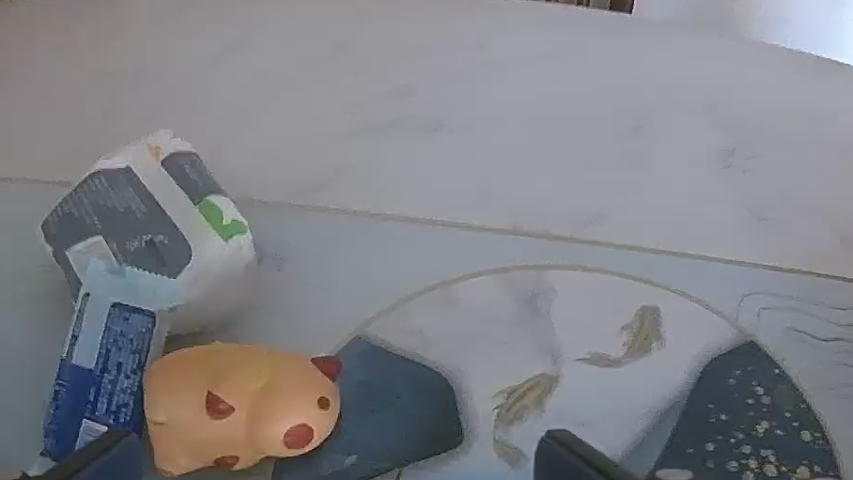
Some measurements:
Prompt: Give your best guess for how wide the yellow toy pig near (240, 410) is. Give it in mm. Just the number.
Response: 46

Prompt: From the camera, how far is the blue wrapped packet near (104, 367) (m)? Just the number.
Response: 0.266

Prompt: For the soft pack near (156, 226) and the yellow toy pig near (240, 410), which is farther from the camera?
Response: soft pack

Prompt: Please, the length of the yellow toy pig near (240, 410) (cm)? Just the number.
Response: 7.2

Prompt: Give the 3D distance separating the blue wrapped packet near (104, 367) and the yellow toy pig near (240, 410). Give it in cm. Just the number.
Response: 6.4

